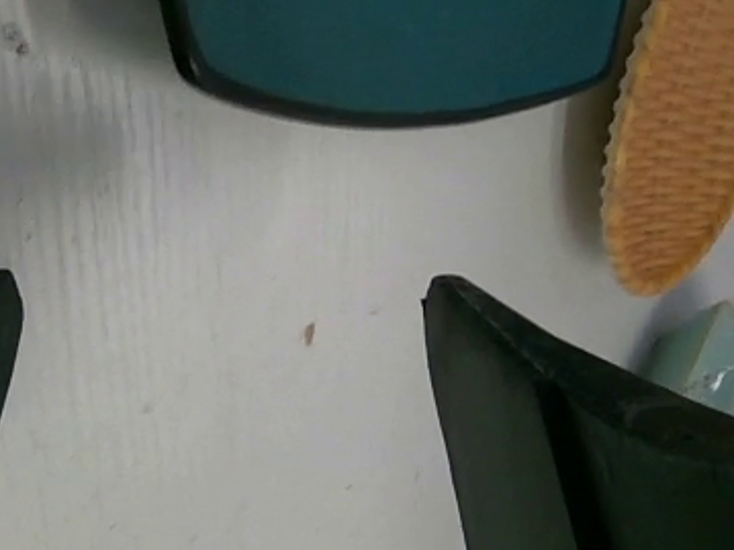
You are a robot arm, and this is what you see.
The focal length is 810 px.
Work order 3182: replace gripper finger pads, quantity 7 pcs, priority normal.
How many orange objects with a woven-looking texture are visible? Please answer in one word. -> One
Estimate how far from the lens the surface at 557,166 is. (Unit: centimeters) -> 30.0 centimetres.
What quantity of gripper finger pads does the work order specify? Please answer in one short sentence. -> The work order specifies 7 pcs.
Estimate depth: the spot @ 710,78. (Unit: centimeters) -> 34.4 centimetres.
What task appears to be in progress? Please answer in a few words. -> Possibly tabletop object handling; exact task unclear
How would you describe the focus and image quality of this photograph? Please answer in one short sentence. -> The image is somewhat soft and grainy, with limited fine detail.
